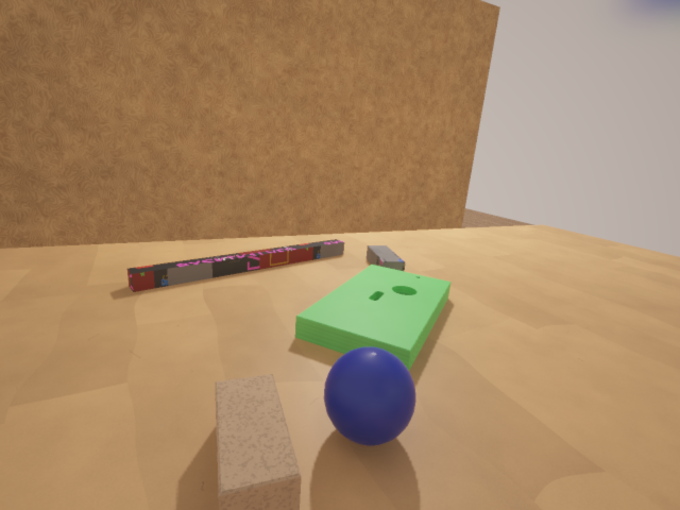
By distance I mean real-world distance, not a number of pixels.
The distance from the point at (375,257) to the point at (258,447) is 29.5 centimeters.
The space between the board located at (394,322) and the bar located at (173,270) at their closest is 8.2 centimeters.
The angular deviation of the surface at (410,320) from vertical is 90 deg.
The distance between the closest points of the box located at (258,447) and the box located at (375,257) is 22.8 centimeters.
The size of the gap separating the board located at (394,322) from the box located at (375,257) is 1.4 centimeters.
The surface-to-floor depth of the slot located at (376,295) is 0.7 centimeters.
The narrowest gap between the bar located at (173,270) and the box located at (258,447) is 18.5 centimeters.
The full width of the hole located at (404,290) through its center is 2.2 centimeters.
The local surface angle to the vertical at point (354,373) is 53 deg.
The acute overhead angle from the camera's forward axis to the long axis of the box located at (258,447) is 21 deg.
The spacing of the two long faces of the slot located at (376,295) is 0.8 centimeters.
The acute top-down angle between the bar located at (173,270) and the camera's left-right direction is 41 deg.
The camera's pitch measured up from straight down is 73 deg.
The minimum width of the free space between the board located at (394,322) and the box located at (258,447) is 7.0 centimeters.
